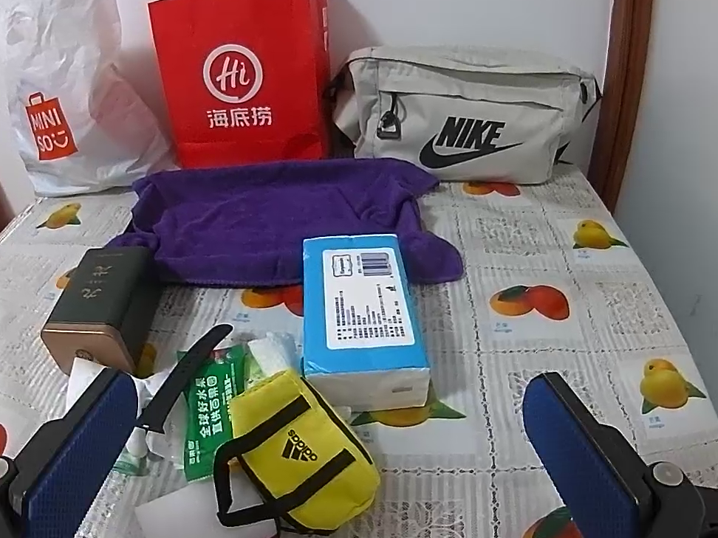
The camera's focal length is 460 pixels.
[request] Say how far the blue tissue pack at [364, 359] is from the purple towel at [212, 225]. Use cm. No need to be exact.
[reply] roughly 31 cm
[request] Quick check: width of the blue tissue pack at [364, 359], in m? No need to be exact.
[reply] roughly 0.09 m
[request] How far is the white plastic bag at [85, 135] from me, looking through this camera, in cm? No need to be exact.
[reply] roughly 55 cm
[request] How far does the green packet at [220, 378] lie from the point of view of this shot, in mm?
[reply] roughly 326 mm
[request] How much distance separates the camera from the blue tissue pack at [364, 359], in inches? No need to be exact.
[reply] roughly 12 in
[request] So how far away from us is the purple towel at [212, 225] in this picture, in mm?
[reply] roughly 549 mm
